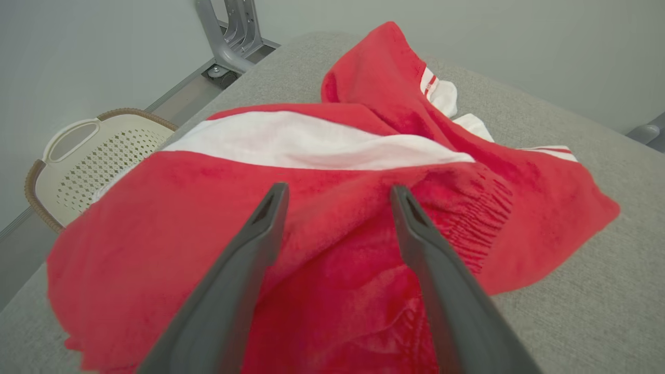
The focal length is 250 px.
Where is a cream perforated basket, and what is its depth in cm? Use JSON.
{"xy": [130, 131], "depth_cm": 51.0}
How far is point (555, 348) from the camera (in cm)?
13.0
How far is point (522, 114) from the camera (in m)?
0.23
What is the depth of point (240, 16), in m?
0.66
